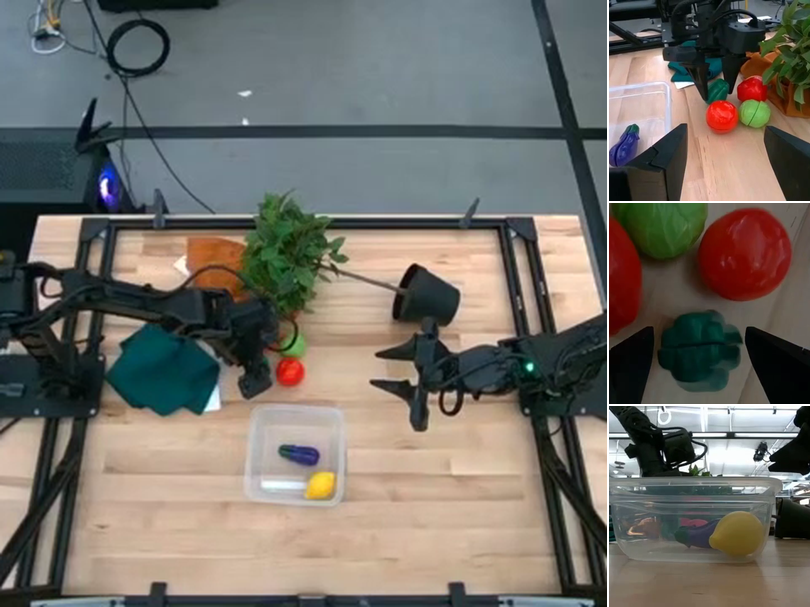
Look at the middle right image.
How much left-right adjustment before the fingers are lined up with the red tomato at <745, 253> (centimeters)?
right by 2.2 cm
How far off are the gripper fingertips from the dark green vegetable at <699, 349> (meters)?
0.019 m
